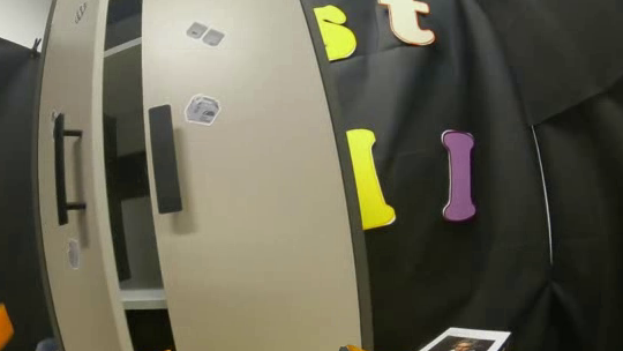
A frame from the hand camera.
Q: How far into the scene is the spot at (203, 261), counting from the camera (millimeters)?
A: Around 341 millimeters.
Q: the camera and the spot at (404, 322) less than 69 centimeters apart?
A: Nope
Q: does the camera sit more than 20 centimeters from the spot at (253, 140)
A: Yep
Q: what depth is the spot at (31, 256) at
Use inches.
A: Estimated at 24.8 inches.
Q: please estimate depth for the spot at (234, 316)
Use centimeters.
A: 33.3 centimeters from the camera.
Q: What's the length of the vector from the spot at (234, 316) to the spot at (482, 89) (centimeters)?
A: It comes to 102.9 centimeters.
